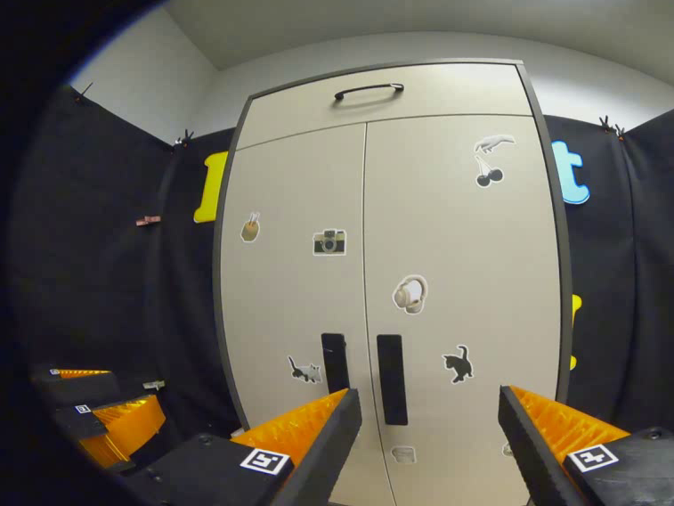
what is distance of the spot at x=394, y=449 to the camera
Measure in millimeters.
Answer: 328
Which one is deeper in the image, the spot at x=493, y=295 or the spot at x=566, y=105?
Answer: spot at x=566, y=105
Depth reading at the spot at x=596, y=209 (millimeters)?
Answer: 604
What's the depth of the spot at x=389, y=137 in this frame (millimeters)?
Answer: 389
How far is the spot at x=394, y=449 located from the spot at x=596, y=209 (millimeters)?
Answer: 923
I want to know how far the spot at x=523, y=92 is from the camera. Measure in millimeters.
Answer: 320
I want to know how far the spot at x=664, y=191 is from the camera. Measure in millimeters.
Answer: 443
